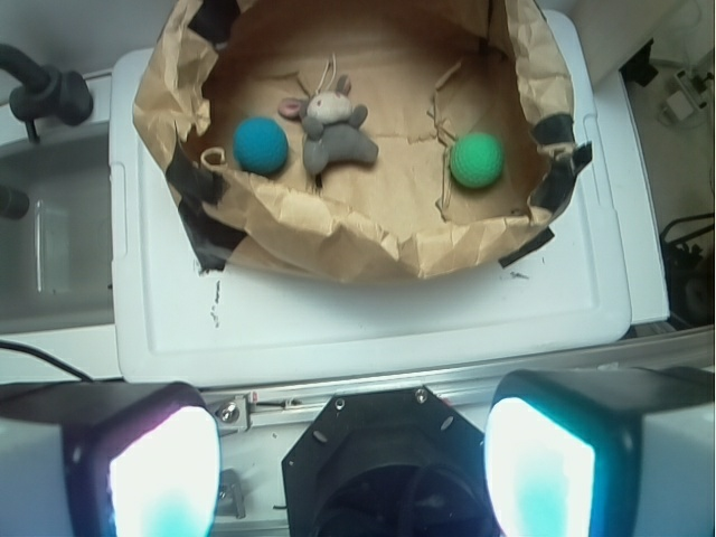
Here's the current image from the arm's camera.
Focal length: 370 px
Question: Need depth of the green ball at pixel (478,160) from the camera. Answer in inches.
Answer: 10.4 in

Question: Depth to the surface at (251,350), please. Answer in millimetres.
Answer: 300 mm

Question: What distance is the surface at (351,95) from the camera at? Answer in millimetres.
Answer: 309 mm

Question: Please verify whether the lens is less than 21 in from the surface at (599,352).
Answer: yes

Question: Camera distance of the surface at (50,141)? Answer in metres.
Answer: 0.322 m

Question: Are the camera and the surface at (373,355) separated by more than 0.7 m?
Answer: no

